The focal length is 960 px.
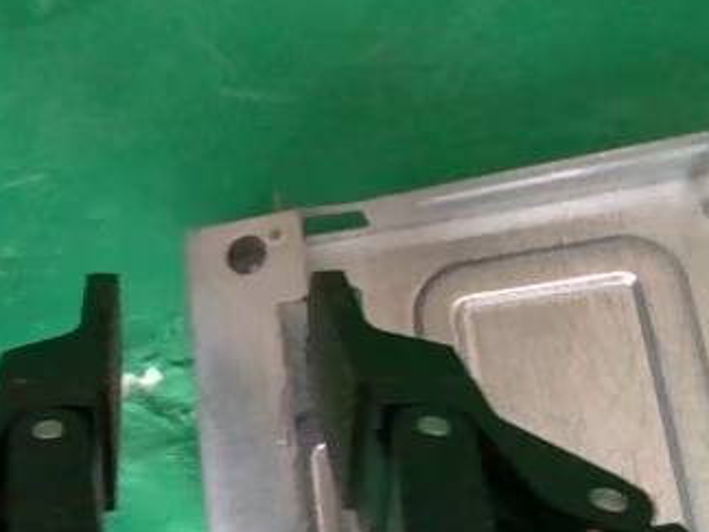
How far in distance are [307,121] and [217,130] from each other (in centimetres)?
2.2

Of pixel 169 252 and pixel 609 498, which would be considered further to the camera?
pixel 169 252

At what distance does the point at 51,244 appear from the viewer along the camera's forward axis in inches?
8.92

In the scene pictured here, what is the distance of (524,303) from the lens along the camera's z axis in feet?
0.67

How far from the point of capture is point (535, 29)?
0.723 feet

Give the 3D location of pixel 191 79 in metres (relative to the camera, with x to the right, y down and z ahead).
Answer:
(-0.040, -0.046, 0.232)

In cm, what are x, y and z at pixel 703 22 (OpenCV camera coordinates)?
(6.9, -5.0, 21.4)

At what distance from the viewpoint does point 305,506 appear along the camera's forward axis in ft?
0.62

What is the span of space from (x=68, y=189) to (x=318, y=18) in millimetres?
73

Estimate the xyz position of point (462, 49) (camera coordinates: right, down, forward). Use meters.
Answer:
(0.023, -0.048, 0.222)

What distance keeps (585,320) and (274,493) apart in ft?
0.23

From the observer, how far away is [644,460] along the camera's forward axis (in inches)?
7.53

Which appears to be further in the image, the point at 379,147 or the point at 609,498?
the point at 379,147

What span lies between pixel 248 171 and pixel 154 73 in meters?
0.04

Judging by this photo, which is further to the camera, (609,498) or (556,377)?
(556,377)

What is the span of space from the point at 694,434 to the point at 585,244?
4.1 cm

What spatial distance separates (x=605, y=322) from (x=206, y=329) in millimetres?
79

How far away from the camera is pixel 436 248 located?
210mm

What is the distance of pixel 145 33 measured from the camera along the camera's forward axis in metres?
0.24

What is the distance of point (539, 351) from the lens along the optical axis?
0.20 m

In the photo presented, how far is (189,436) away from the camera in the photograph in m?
0.21
